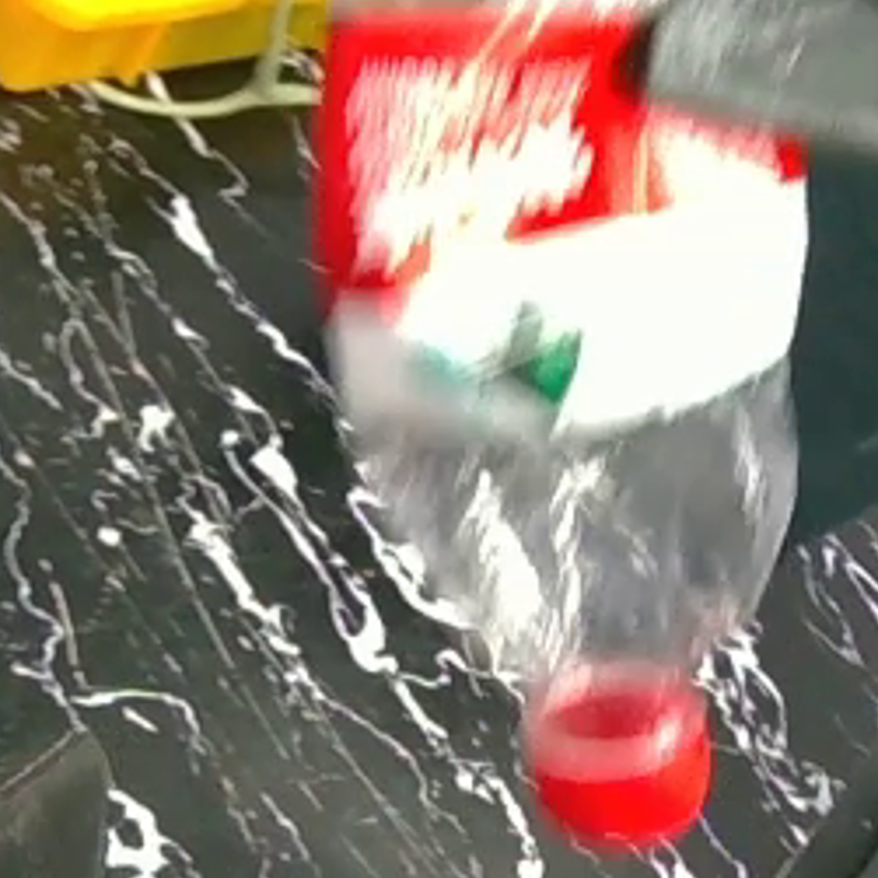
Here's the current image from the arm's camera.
Prompt: Would taping a card over the right half of the image leave the yellow tray at pixel [43, 29] mostly uncovered?
Response: Yes

Prompt: Splitting the image down the middle and listing items per half, on which half's list, left or right, does the cap at pixel [613, 736] appear?
Response: Right

